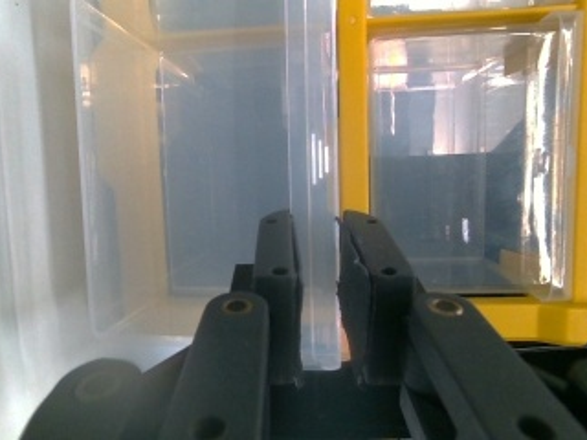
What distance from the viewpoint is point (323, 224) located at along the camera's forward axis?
0.291 feet

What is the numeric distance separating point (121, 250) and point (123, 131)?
0.049 m

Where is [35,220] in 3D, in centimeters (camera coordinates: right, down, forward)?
(-7.9, 0.0, 11.9)

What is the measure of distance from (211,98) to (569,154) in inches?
5.83

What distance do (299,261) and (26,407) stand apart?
0.089m

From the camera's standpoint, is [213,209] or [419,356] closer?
[419,356]

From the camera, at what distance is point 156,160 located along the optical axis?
17.3cm

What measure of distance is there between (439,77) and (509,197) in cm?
6.5

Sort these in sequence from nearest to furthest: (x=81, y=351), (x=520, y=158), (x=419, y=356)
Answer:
1. (x=419, y=356)
2. (x=81, y=351)
3. (x=520, y=158)

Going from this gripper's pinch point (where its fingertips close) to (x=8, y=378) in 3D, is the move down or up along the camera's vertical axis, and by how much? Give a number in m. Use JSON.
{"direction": "down", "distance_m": 0.034}

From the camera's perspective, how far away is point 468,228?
192 millimetres

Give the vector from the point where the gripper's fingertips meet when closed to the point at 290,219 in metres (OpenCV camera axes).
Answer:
(-0.007, -0.007, -0.020)

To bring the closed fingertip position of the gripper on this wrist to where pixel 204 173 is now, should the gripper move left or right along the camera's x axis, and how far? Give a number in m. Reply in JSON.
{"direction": "left", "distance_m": 0.044}

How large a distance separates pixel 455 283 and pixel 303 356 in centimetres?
12.6

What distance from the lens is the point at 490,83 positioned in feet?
0.613

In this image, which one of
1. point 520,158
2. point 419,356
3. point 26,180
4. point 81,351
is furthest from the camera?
point 520,158

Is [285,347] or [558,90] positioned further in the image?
[558,90]

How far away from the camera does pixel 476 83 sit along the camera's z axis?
7.38 inches

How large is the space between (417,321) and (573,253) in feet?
0.447

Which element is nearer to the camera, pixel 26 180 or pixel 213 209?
pixel 26 180

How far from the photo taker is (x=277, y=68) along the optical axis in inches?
6.38

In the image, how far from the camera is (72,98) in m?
0.154

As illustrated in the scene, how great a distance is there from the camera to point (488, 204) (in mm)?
191

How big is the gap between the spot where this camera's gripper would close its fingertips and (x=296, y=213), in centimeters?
2.5

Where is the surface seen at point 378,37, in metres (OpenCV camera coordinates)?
(0.037, -0.079, 0.172)

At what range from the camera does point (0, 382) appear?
95mm

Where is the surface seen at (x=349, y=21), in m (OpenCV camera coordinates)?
(0.023, -0.082, 0.164)
